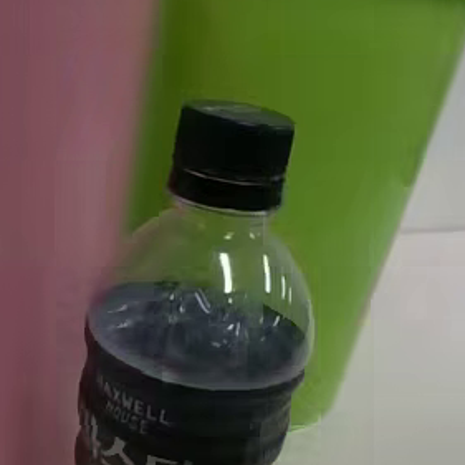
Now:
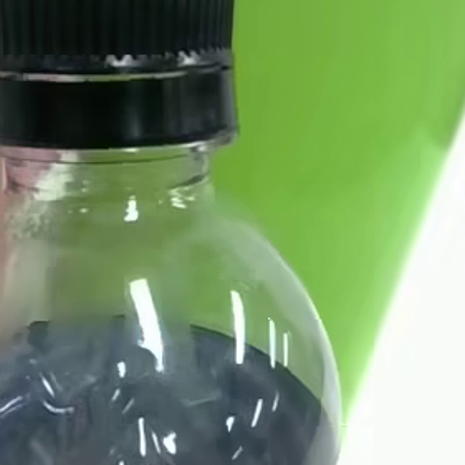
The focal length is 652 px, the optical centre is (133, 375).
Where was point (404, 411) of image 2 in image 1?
[387, 380]
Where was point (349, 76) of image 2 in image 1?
[348, 136]
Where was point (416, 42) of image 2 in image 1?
[389, 116]
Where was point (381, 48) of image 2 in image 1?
[367, 120]
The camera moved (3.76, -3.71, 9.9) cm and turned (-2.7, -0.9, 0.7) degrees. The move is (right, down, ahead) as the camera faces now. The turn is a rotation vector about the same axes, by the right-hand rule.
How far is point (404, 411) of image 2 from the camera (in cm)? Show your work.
In image 1: (387, 380)
Lens distortion: small
With the camera's turn undone = (387, 380) rotated by (2.7, 0.9, -0.7) degrees = (399, 346)
Shift in y = 346 − 411 = -65 px
Pixels from centre = 346 − 375 = -29 px
Depth = (focal length × move down − pixels from centre × move ahead) / shift = (652 × (-3.71) − (-29) × 9.9) / (-65) = (-2418.92 − (-287.1)) / (-65) = -2131.82 / (-65) = 32.8 cm
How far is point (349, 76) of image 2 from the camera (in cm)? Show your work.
In image 1: (348, 136)
Lens distortion: small
With the camera's turn undone = (348, 136) rotated by (2.7, 0.9, -0.7) degrees = (360, 96)
Shift in y = 96 − 76 = 20 px
Pixels from centre = 96 − 375 = -279 px
Depth = (focal length × move down − pixels from centre × move ahead) / shift = (652 × (-3.71) − (-279) × 9.9) / 20 = (-2418.92 − (-2762.1)) / 20 = 343.18 / 20 = 17.2 cm
